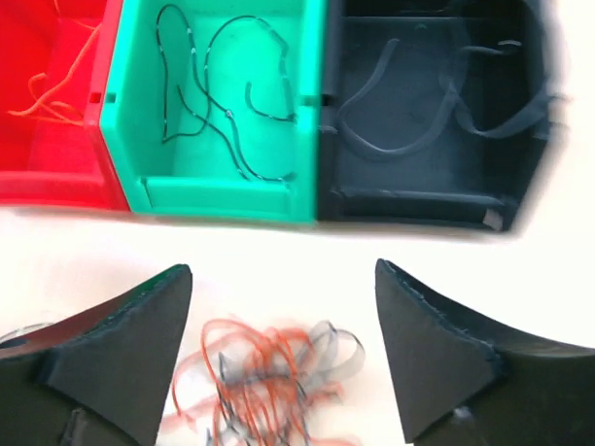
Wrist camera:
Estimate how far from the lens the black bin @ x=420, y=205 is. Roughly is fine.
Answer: 225 mm
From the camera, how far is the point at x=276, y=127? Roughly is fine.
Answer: 283 mm
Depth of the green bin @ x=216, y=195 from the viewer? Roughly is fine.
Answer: 238 mm
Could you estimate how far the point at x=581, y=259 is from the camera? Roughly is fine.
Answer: 249 mm
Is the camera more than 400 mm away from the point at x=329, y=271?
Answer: no
